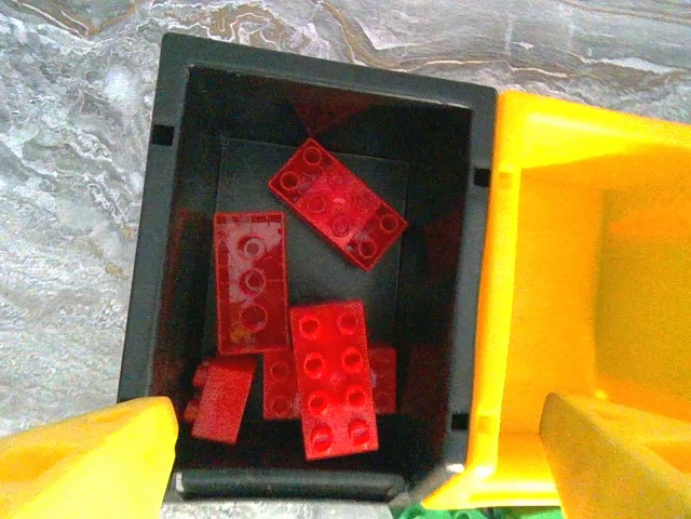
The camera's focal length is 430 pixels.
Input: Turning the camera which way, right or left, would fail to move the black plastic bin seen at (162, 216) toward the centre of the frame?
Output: right
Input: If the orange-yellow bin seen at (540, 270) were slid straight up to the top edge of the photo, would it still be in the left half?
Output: no
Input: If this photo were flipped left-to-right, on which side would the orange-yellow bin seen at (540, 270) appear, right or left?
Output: left
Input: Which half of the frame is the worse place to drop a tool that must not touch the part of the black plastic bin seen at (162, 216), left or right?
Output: left
